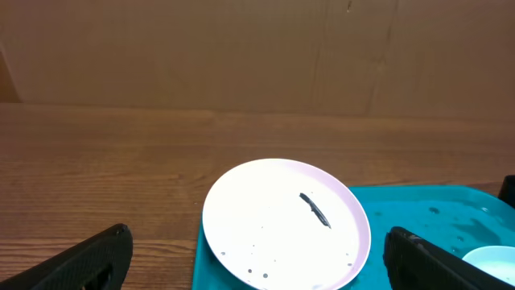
Operator: Which way must the tray at pixel x=459, y=217 move to reach the white plate at pixel x=274, y=245, left or right?
Robot: left
Operator: Which vertical direction in the frame moves the gripper toward the white plate at pixel x=274, y=245?
Robot: down
Operator: Does a 27 cm forward stroke of the gripper leave the fingertips short of the tray at pixel x=459, y=217? (yes/no)
Robot: No
Operator: If the gripper moves 5 cm forward, will its fingertips overshoot the white plate at pixel x=274, y=245? (yes/no)
Robot: No
